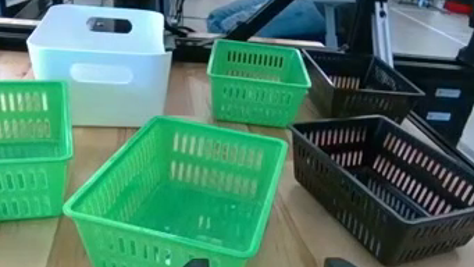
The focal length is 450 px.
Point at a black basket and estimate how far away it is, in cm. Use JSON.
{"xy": [412, 203], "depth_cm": 41.3}
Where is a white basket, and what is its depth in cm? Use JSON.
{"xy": [111, 64], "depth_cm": 43.6}
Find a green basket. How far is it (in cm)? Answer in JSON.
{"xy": [170, 206], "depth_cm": 36.7}
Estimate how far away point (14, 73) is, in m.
0.577
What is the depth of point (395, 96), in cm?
51.9
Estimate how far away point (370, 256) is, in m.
0.344
